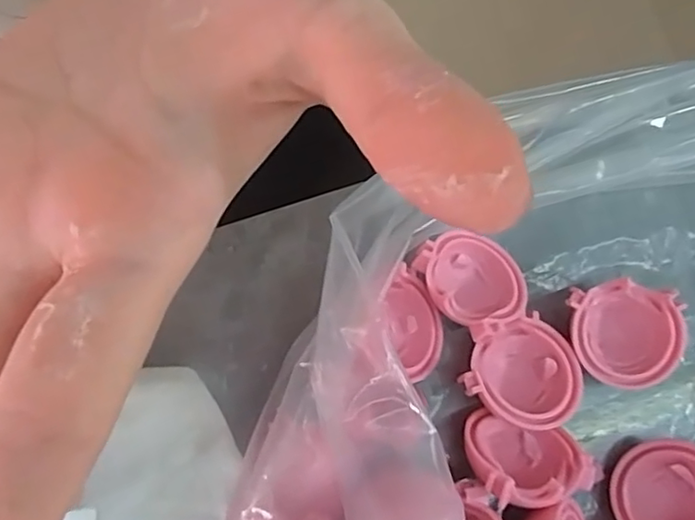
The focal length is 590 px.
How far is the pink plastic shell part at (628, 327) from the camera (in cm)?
16.7
